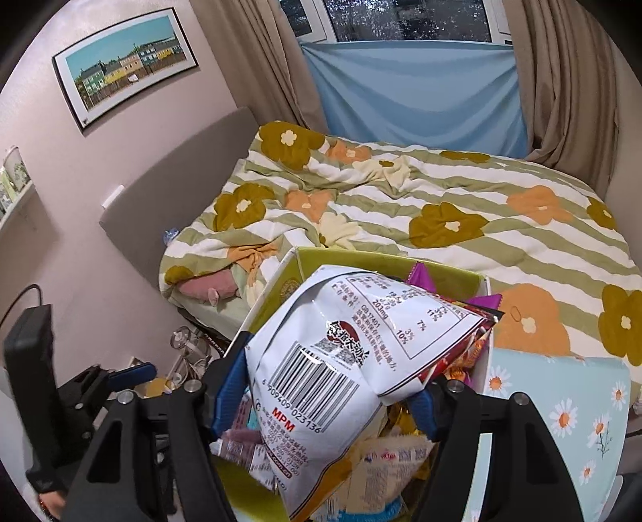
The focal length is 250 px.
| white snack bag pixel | (341, 341) |
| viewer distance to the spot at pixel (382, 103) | 1129mm. |
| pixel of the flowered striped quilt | (401, 209) |
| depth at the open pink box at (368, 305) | Not found. |
